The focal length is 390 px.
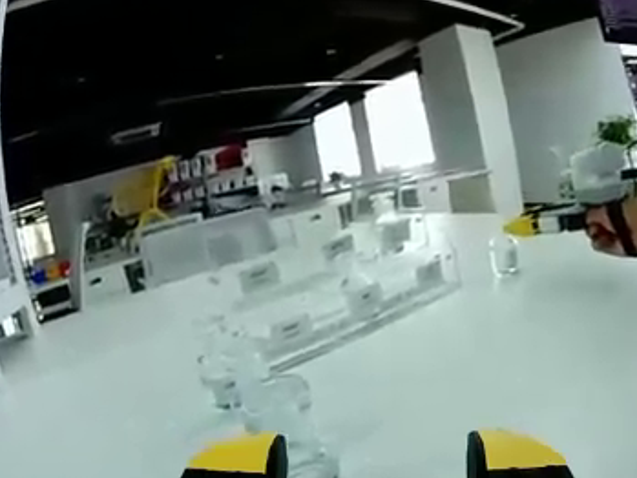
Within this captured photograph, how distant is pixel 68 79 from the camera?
3.268 m

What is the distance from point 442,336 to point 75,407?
1.581 ft

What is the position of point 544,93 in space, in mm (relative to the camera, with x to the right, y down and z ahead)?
(3012, -2028, 4343)

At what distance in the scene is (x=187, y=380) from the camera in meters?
0.446

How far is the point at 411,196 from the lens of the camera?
320.8 cm

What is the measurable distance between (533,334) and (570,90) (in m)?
5.166

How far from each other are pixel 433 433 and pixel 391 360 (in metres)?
0.134

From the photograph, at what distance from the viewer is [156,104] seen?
4782mm

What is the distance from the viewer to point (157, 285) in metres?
1.152

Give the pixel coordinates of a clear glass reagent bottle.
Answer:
(296, 446)

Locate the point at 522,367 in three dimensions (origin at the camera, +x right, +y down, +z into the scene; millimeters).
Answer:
(182, 117, 300)

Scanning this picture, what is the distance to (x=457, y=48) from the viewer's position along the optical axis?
3.997 meters

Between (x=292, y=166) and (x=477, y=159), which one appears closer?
(x=477, y=159)

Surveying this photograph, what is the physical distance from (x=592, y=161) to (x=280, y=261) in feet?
1.370

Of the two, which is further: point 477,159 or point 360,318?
point 477,159

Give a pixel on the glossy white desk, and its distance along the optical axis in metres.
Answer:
(544, 351), 0.312 metres

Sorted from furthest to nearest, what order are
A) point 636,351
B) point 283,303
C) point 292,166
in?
point 292,166 → point 283,303 → point 636,351

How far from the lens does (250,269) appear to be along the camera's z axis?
46.7cm

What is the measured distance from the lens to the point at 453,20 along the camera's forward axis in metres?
4.049
